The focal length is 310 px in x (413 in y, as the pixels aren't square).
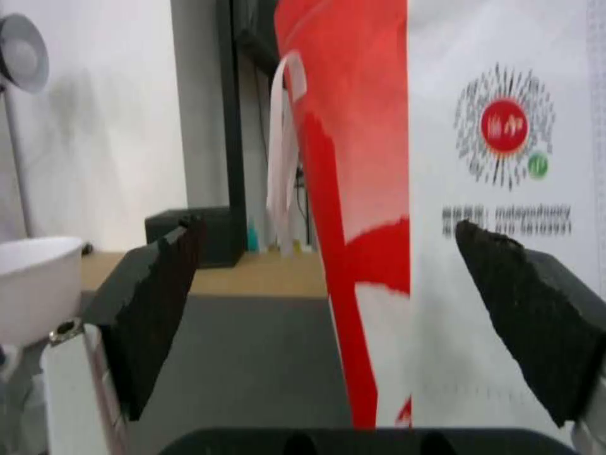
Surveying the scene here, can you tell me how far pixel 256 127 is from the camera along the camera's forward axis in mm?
1361

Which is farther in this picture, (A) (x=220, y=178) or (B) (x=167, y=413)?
(A) (x=220, y=178)

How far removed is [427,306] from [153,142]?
0.86m

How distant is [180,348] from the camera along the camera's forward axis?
17.55 inches

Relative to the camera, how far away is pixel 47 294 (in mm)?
452

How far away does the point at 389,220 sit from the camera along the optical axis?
0.589ft

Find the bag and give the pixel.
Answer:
(442,209)

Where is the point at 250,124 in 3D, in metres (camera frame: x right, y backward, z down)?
(-0.213, -1.292, -0.322)

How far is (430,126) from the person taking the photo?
16.9cm

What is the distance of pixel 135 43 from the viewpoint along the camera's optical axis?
2.719 ft

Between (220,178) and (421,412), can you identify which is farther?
(220,178)

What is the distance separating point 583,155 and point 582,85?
0.086ft

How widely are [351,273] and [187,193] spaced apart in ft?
2.52

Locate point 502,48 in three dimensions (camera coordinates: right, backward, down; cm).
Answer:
(10.6, -16.0, -7.1)

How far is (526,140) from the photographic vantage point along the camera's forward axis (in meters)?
0.16

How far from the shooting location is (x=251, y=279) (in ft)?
2.15
